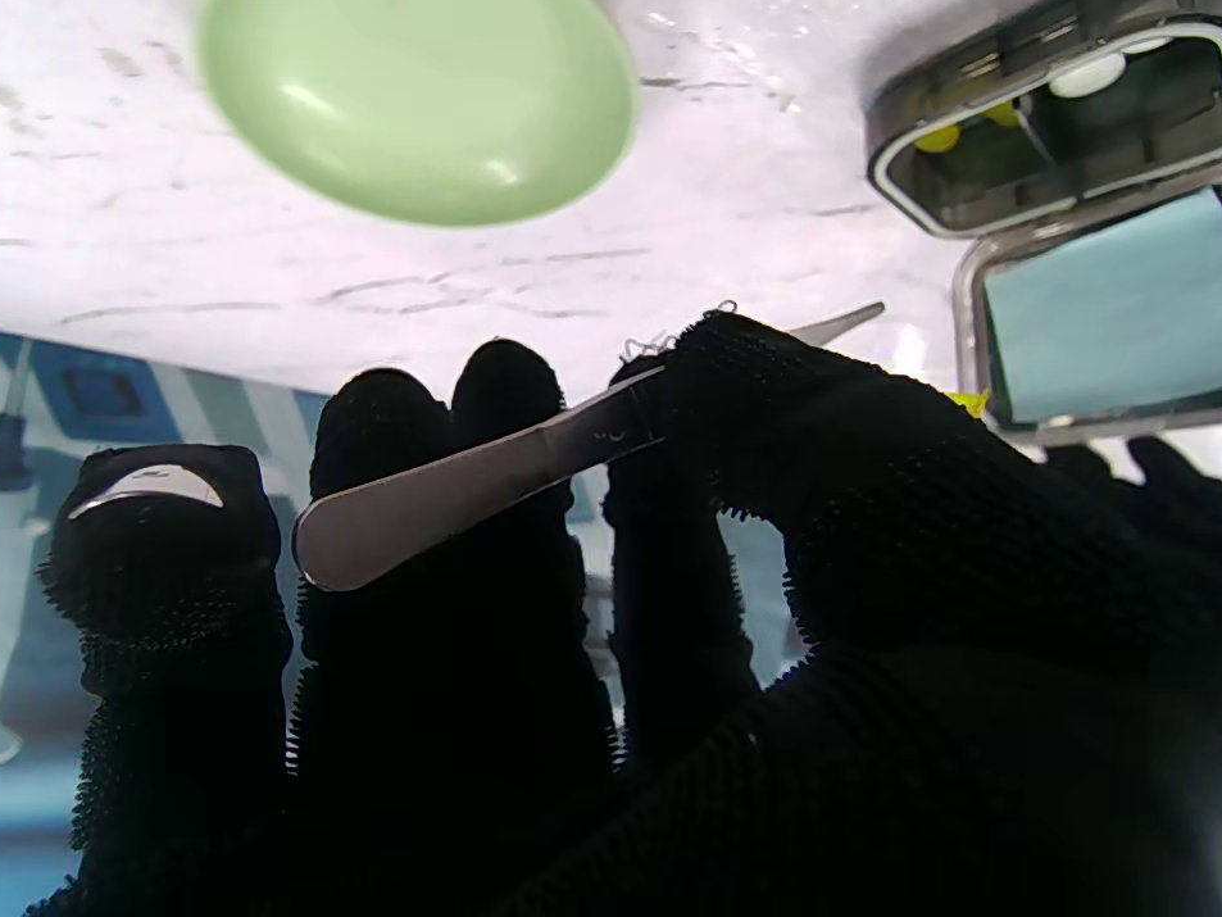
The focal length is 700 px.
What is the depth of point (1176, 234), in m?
0.180
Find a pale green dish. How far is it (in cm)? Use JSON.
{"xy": [436, 104], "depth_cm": 18.5}
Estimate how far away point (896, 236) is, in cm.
23.9
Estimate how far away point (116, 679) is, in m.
0.087
